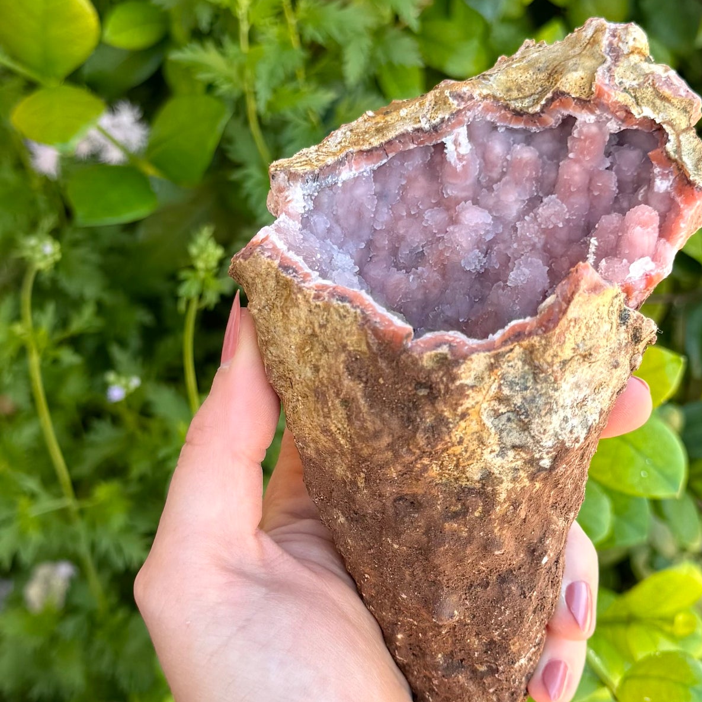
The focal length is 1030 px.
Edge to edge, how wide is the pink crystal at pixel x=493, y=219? 0.048 metres, roughly.
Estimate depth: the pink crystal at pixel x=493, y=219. The camera is 0.245 metres from the pink crystal at pixel x=493, y=219.
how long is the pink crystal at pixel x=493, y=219 around 0.091 metres
